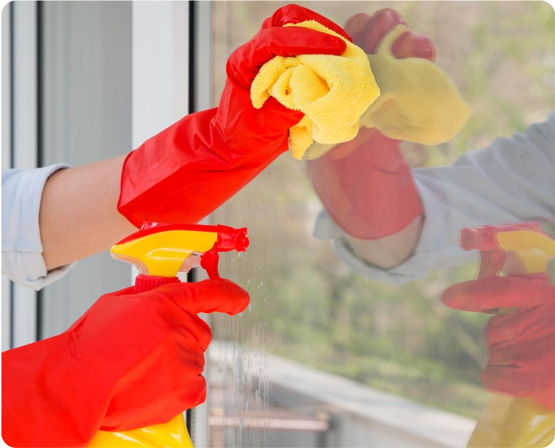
Before the grasp: does the spray nozzle near <177, 247> fit within a 1.8 centimeters grip aperture?
Answer: No.
how far away is the spray nozzle near <177, 247> from the camera in this shot
No need to be exact. Answer in a sentence.
Answer: I'd estimate 64 centimeters.
